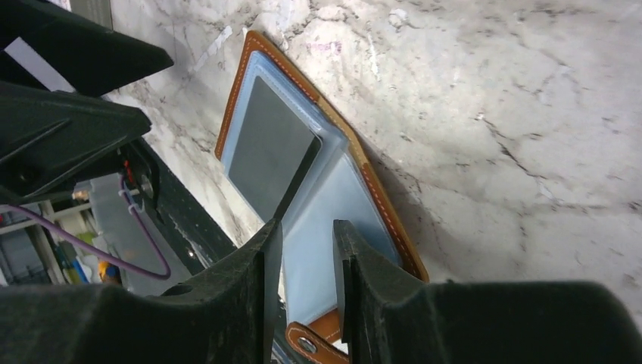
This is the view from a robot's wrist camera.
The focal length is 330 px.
(1) Exercise: find the lateral displacement from the fingertips to the card holder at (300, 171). Measure in metres.
Solution: Taken left-right from the claw, the card holder is located 0.005 m to the left.
(2) Would the hand remain short of the card holder following a 0.08 m forward move along its axis?
Solution: nope
